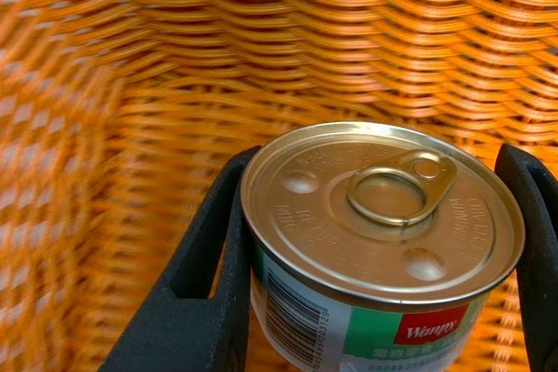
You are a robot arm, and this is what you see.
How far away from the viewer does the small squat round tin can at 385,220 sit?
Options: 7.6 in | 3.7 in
3.7 in
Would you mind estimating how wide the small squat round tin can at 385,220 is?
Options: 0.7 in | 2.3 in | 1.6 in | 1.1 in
2.3 in
